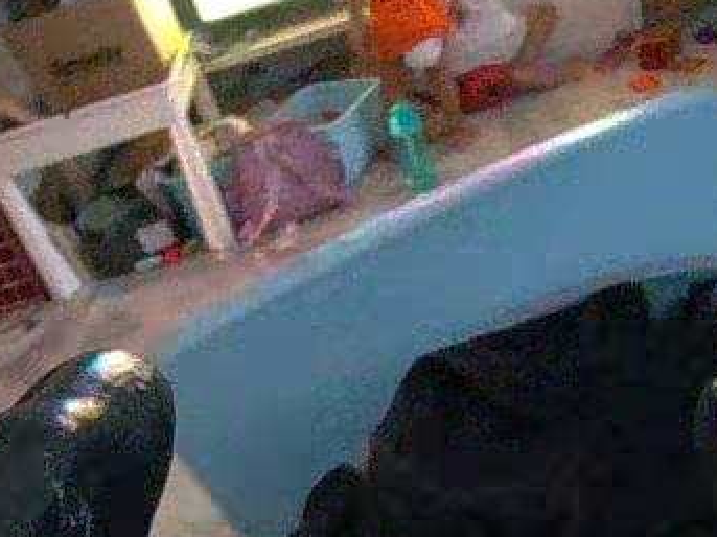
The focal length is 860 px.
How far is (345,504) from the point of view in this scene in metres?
0.336

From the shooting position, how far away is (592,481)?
31.3cm

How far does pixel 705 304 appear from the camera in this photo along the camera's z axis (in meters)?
0.401

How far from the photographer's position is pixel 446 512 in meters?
0.307

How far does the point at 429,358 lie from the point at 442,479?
8.1 cm

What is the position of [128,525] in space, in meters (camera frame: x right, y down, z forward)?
(-0.023, 0.026, 0.083)

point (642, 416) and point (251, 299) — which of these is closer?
point (642, 416)

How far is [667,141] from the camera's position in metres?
0.493

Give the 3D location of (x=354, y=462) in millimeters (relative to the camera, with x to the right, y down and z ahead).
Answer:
(-2, 108, 459)

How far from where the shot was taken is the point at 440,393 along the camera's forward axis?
38.6 centimetres

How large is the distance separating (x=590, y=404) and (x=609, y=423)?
16 mm

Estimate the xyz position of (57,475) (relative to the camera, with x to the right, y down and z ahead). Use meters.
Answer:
(-0.025, 0.017, 0.070)

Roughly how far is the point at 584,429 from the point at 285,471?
0.572 ft

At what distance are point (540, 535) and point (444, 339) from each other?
180mm

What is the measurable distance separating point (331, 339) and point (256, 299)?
0.045 meters

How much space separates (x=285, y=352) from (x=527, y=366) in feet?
0.423

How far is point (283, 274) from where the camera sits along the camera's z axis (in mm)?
448

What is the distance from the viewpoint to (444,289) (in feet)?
1.529

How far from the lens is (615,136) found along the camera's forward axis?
485 mm
